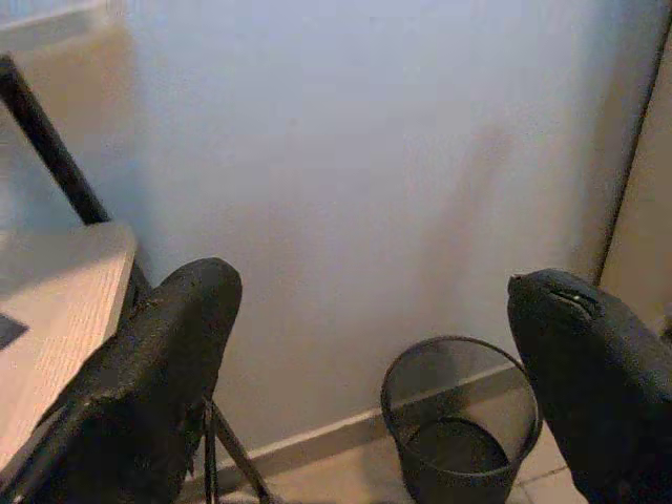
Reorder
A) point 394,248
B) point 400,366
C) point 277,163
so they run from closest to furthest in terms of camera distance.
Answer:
point 277,163 → point 394,248 → point 400,366

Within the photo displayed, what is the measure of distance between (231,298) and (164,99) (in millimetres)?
425

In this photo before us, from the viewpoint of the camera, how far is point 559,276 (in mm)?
87

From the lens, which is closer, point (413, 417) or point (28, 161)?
point (28, 161)

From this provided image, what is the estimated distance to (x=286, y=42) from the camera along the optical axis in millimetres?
456

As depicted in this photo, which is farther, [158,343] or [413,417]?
[413,417]

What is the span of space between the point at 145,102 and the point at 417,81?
312 mm

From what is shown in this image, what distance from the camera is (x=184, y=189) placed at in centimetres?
51.0

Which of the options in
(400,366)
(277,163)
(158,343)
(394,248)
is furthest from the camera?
(400,366)

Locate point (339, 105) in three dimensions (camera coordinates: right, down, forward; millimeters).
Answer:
(0, -175, 511)

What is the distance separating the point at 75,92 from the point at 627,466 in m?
0.50

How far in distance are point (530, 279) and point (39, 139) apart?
45.2 cm

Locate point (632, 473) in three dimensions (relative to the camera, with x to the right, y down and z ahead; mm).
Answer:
(44, 33, 64)

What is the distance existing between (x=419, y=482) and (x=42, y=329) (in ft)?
2.20

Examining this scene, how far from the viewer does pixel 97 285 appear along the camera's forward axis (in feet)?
1.20

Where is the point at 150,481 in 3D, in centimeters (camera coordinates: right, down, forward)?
(-2.8, 3.4, 6.4)

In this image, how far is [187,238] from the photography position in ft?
1.79

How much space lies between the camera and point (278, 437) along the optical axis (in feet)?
2.79

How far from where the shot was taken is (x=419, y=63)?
1.672ft

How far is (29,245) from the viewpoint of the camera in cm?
42.3

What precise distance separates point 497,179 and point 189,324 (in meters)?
0.64

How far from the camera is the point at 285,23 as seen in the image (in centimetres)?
44.5

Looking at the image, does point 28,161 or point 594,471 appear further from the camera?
point 28,161
